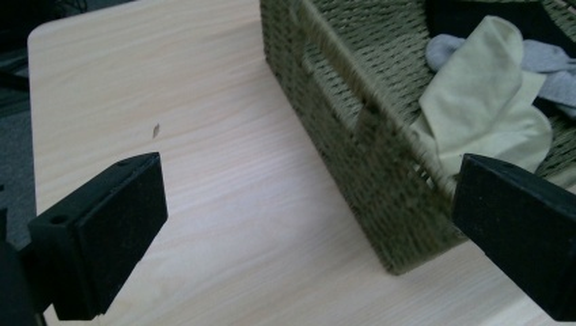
Can you tell if the cream cloth at (484, 113) is more than 10 cm away from the camera?
Yes.
Which object, pixel (459, 98) or pixel (529, 26), has more distance to the camera? Reply in plain English.
Pixel (529, 26).
If I'm looking through this camera, how far away is pixel (254, 69)? Reply in plain English.
Maybe 32.7 cm.
I'm trying to figure out if pixel (514, 110) or pixel (260, 285) is closer to the camera. Which? Reply in plain English.
That's pixel (260, 285).
What's the depth of pixel (277, 239) in this frame? Reply in plain English.
Somewhere near 23.6 cm.
Depth estimate for pixel (314, 107), please. Reply in plain English.
24.6 cm or so.
